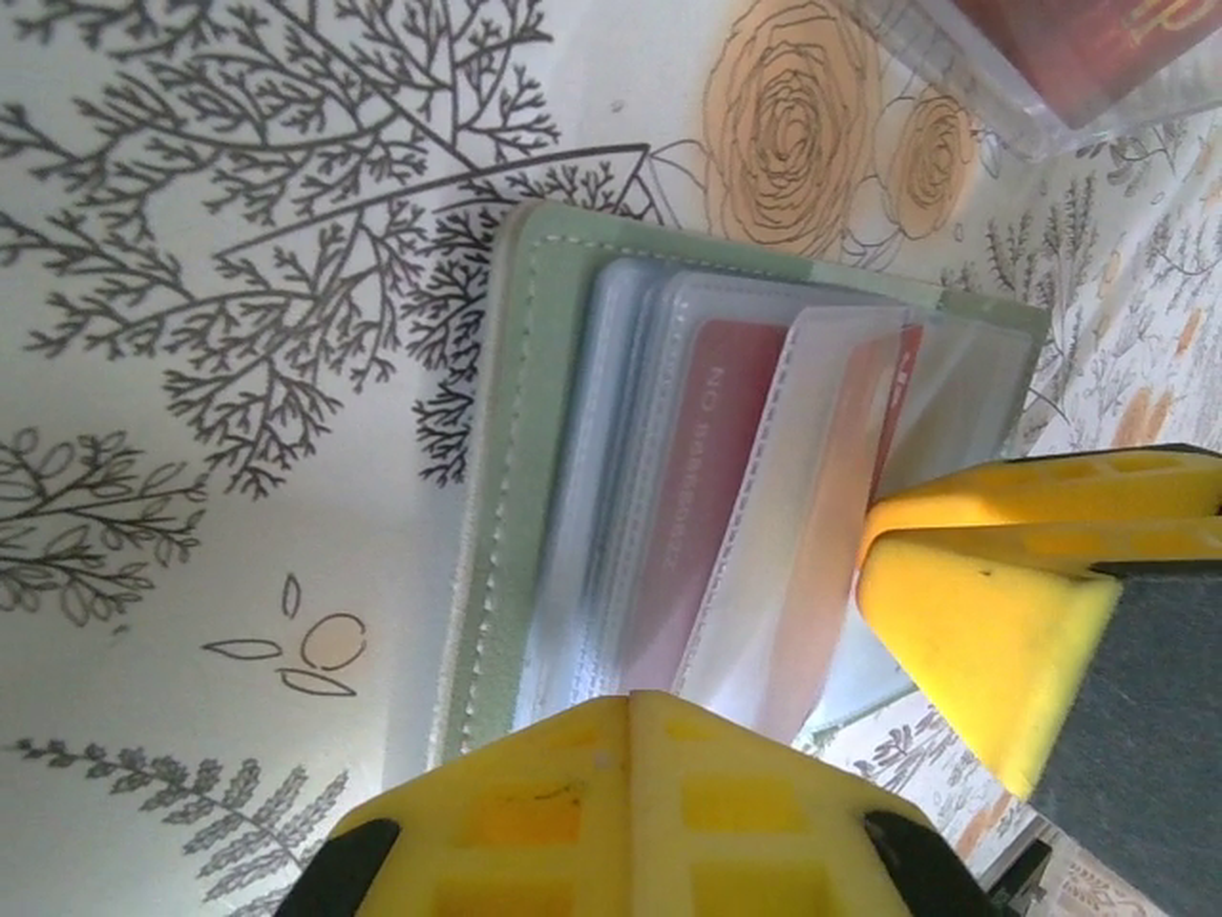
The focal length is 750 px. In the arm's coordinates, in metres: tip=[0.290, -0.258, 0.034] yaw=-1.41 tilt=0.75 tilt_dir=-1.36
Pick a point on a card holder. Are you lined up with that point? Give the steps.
Card holder: at (527, 478)
Going straight down, the gripper lands at: (577, 690)
Error right in the image ~ -0.004 m
Error up in the image ~ 0.032 m
Image right, in the arm's axes = (cos(yaw), sin(yaw)) = (cos(-1.41), sin(-1.41)) = (0.160, -0.987)
Image up, in the arm's axes = (-sin(yaw), cos(yaw)) = (0.987, 0.160)
Move = error right * image right + error up * image up = -0.004 * (0.160, -0.987) + 0.032 * (0.987, 0.160) = (0.031, 0.009) m
New position = tip + move = (0.290, -0.258) + (0.031, 0.009) = (0.321, -0.249) m
Length of the move = sqrt(0.031**2 + 0.009**2) = 0.032 m
Lined up (within 0.02 m)? 0.032 >= 0.02, so no
